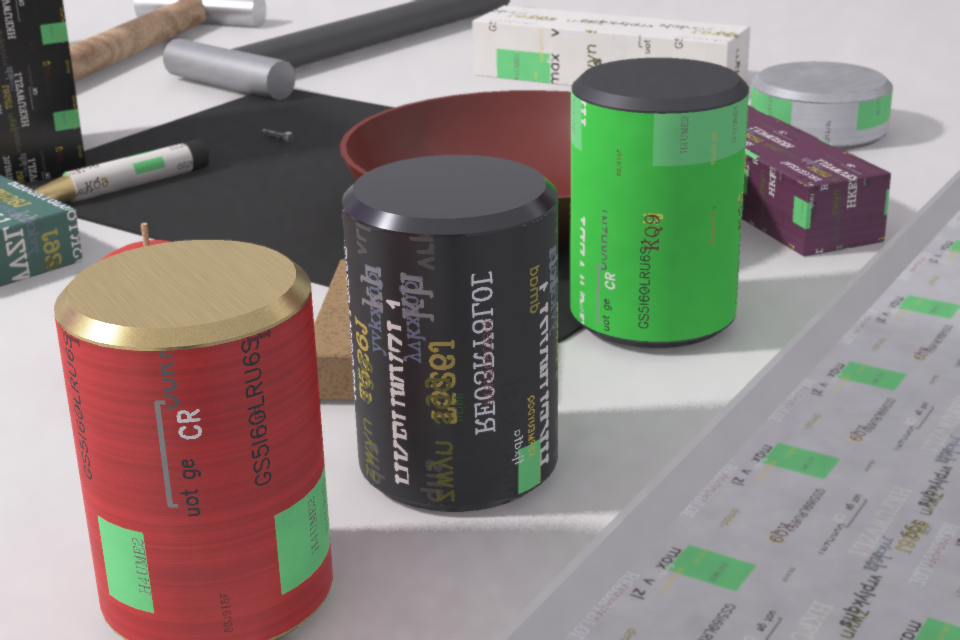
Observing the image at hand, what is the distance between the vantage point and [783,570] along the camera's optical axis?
1.687 meters

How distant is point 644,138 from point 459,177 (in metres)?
0.110

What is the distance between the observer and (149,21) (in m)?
1.130

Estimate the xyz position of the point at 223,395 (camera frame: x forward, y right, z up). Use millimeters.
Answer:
(402, -71, -21)

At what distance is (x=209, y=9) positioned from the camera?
119.9 cm

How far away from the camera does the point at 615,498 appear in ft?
1.699

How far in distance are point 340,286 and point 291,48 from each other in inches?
17.76

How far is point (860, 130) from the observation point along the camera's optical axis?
86.7 centimetres

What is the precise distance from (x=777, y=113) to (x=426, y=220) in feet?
1.514

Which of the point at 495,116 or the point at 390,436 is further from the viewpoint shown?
the point at 495,116

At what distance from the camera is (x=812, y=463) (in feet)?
6.260

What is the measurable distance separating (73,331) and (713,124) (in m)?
0.287

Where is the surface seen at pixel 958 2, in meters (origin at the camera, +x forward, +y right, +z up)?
(1.232, 0.405, 0.269)

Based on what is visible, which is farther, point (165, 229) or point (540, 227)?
point (165, 229)

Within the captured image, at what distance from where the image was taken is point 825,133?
2.838ft

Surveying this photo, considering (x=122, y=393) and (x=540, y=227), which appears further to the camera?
(x=540, y=227)

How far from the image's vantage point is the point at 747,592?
1649 millimetres
